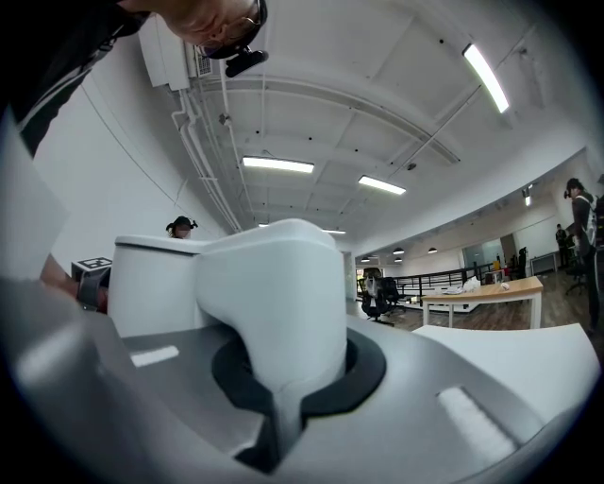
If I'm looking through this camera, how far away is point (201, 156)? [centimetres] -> 164.7 cm
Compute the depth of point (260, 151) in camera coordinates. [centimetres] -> 254.9 cm
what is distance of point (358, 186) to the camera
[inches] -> 142.7 in
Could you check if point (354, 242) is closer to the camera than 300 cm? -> nope
